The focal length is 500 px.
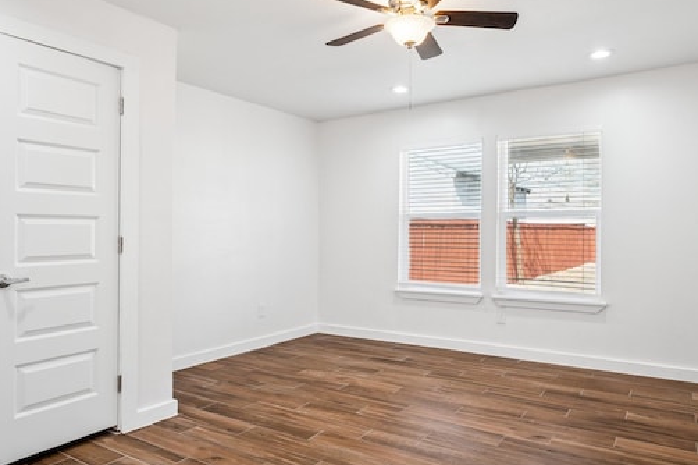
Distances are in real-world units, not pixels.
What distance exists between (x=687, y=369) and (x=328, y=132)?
431 centimetres

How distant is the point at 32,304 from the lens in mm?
2749

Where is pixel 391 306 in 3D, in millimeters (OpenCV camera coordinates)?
(475, 822, 5533)

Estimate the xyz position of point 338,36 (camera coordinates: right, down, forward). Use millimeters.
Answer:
(-67, -1352, 3494)

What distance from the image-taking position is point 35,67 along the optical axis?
274 centimetres

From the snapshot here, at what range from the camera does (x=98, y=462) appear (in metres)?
2.71

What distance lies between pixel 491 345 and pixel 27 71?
13.7 ft

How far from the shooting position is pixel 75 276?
2909mm

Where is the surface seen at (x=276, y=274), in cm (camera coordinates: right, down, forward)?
(-78, 46, 552)

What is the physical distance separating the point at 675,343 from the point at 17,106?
4754 millimetres

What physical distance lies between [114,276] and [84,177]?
0.59 m

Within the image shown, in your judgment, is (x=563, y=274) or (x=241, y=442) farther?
(x=563, y=274)

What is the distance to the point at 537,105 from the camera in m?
4.59

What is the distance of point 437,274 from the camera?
527 cm

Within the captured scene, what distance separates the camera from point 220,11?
3127 millimetres

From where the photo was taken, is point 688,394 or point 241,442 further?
point 688,394

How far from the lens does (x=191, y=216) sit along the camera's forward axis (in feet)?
15.3

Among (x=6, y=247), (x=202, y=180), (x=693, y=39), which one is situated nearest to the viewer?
(x=6, y=247)

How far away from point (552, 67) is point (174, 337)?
3.91 meters

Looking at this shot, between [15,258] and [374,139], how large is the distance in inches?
148

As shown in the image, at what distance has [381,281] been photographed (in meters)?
5.60

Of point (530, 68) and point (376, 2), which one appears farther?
point (530, 68)

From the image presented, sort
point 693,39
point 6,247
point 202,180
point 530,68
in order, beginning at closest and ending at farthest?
point 6,247
point 693,39
point 530,68
point 202,180
